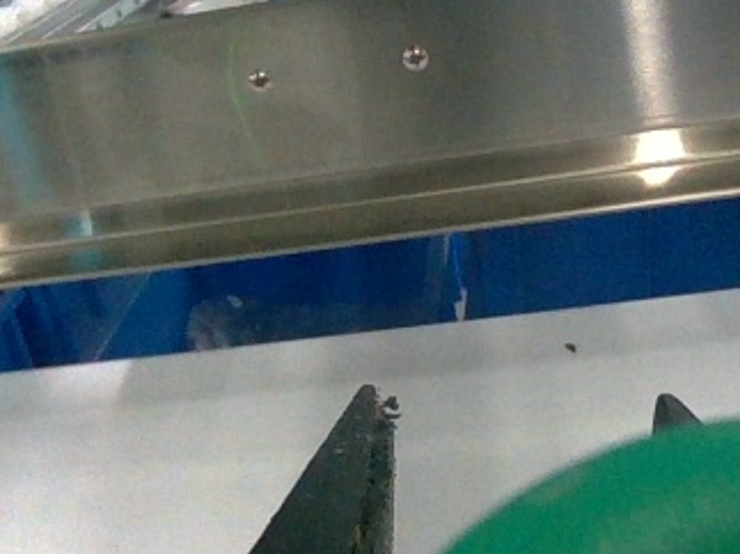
Pixel (679, 307) sits 0.41 meters from the camera.
In camera coordinates, pixel (434, 120) has a depth of 0.33 meters.
Depth-wise, of pixel (484, 525) and pixel (175, 195), the nearer is pixel (484, 525).
Between pixel (134, 495) and pixel (562, 200), the one that comes first in depth is pixel (562, 200).
